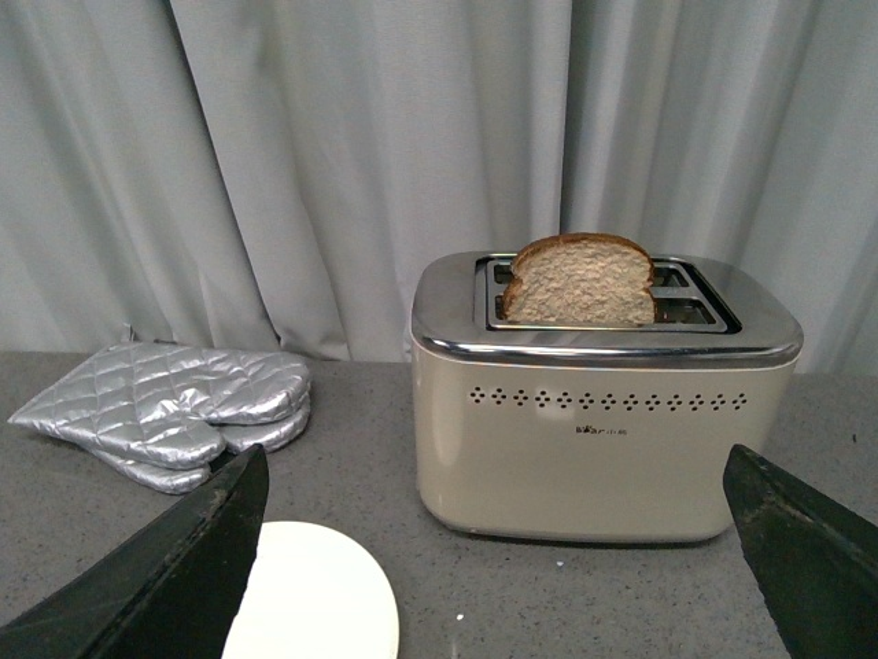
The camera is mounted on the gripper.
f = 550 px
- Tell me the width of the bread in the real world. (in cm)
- 5.8 cm
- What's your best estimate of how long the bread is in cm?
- 8.9 cm
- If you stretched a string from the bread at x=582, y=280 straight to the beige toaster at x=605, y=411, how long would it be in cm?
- 8.2 cm
